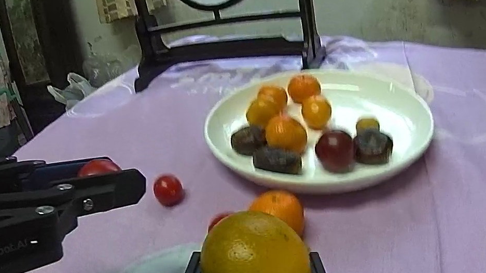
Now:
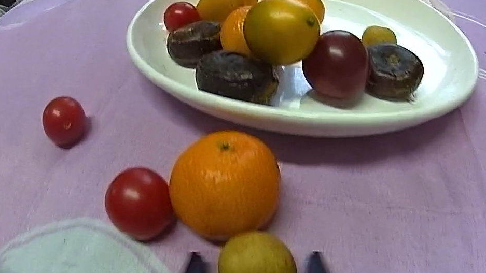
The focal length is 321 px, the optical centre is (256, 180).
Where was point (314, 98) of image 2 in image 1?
[323, 170]
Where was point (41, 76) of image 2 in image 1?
[136, 159]
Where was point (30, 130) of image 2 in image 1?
hidden
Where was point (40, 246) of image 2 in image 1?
[160, 261]
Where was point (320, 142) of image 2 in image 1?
[328, 196]
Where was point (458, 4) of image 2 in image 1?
[439, 78]
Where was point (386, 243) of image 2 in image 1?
[366, 246]
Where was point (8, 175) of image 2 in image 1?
[127, 223]
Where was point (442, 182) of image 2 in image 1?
[404, 211]
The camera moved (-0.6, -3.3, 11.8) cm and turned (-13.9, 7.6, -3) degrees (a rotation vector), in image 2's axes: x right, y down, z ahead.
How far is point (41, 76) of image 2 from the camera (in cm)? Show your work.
Same point in image 1: (136, 159)
Lens distortion: too large to triangulate
Depth by eye ≈ 22.8 cm
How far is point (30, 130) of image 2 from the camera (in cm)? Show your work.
Same point in image 1: hidden, so can't triangulate
Depth by eye ≈ 18.6 cm
